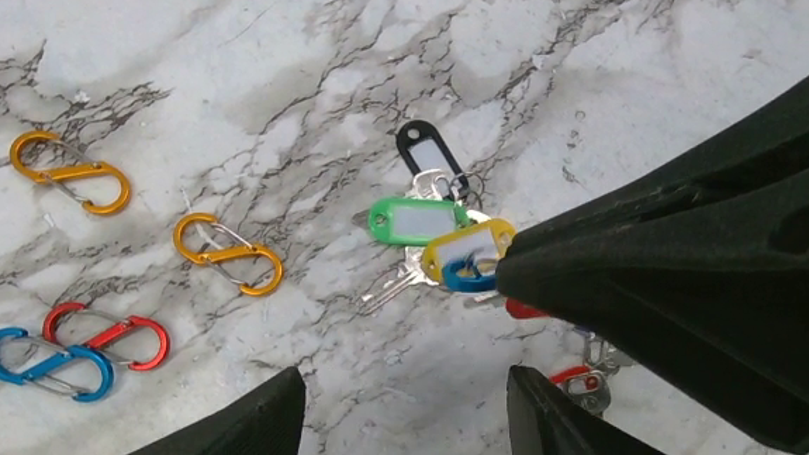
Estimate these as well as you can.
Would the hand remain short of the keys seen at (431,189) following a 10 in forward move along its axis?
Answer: No
